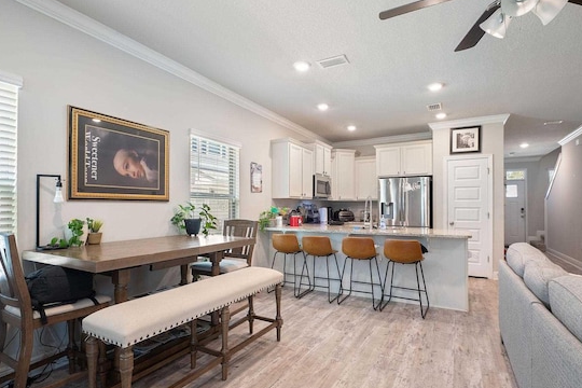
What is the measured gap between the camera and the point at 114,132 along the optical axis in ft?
9.18

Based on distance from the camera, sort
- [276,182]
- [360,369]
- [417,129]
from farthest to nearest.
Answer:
[417,129], [276,182], [360,369]

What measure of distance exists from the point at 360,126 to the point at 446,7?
3604 millimetres

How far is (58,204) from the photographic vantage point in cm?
240

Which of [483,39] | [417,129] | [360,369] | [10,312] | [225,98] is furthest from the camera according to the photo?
[417,129]

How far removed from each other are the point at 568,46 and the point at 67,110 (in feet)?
14.8

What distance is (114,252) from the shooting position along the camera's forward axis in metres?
2.06

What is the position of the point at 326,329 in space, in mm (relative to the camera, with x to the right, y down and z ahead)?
(356, 1391, 3118)

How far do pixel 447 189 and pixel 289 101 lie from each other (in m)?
3.30

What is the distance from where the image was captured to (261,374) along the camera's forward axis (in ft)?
7.41

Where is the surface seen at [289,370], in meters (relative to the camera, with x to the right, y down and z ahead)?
(-0.01, 1.36, 2.32)

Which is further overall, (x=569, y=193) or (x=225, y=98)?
(x=569, y=193)

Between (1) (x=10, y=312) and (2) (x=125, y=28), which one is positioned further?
(2) (x=125, y=28)

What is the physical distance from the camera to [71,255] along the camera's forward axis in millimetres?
1921

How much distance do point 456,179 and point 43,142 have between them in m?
5.83

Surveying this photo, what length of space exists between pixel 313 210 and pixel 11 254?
17.6ft

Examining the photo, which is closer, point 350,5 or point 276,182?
point 350,5

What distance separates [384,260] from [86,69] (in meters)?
3.84

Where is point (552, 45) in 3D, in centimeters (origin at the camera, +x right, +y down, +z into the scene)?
(245, -139, 298)

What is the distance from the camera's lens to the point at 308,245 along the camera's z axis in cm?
402

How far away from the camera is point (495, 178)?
5274 millimetres

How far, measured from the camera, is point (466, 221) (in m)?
5.44

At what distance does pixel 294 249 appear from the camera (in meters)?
4.13
